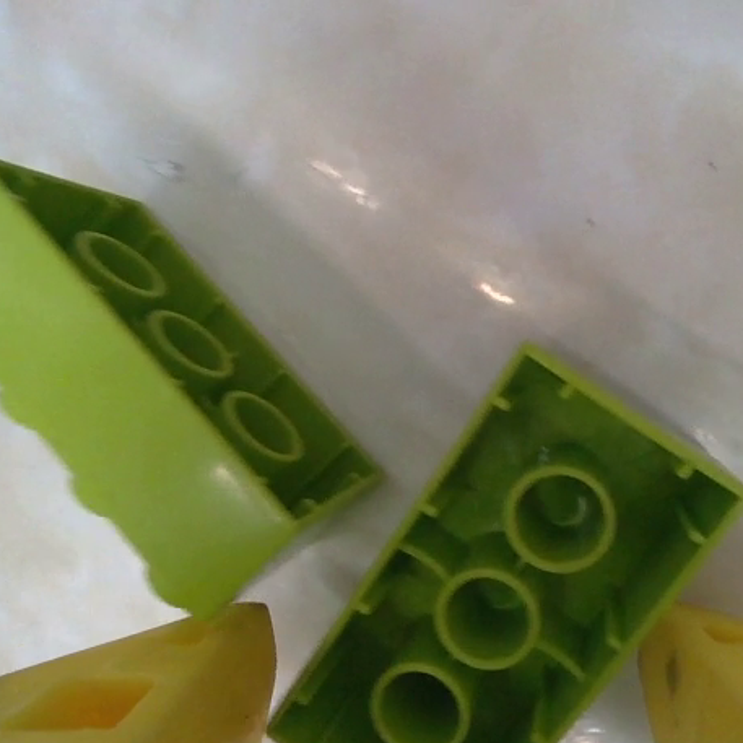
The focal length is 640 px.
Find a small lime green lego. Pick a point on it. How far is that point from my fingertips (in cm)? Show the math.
Where the fingertips would meet: at (458, 635), depth ≈ 9.3 cm
Small lime green lego: at (560, 529), depth ≈ 8.5 cm
Forward = object depth - fingertip depth = 8.5 - 9.3 = -0.8 cm
Right of the fingertips ≈ 1.4 cm
Down from the fingertips ≈ -1.7 cm
Straight-line distance = √(forward² + right² + down²) = √((-0.8)² + 1.4² + (-1.7)²) = 2.3 cm
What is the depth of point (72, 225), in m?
0.09
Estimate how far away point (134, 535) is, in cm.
8.2
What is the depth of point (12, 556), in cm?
12.1
